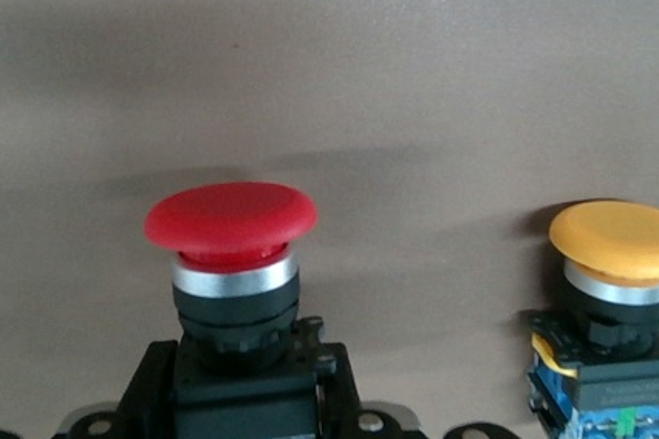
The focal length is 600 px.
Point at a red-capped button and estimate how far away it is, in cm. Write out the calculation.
Location: (232, 226)
Edges: (146, 227), (311, 227)
Size in pixels = 311 - 146 = 165 px
True size ≈ 3.6 cm
Depth = focal length × true size / size in pixels = 600 × 3.6 / 165 = 13.1 cm
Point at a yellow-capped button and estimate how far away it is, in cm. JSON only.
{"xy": [628, 245], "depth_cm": 15.8}
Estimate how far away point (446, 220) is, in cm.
18.0
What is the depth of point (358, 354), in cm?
19.2
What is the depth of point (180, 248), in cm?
12.7
